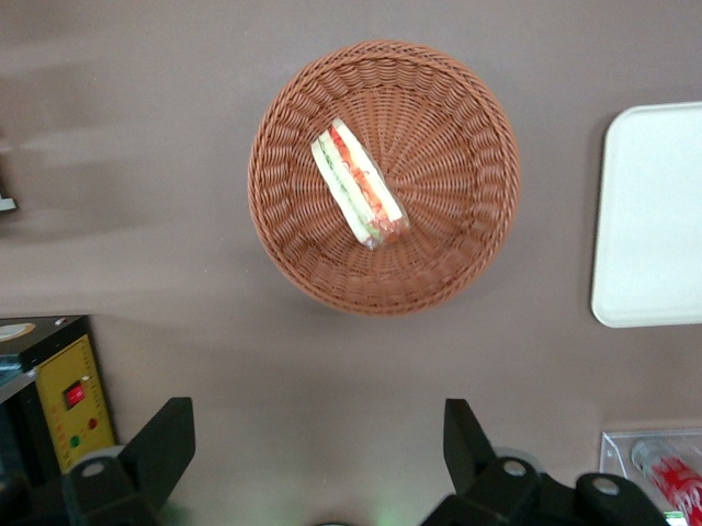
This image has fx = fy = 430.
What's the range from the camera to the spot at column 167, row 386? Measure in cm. It's about 59.5cm away.
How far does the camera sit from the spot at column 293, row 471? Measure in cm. I'd estimate 62.8cm.
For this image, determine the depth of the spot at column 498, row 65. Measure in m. Close to 0.474m.
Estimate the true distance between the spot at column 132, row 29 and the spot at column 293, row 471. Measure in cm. About 61.2cm, straight-line.
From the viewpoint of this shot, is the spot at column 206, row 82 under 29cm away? no
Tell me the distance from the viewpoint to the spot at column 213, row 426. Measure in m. Estimated at 0.611m.
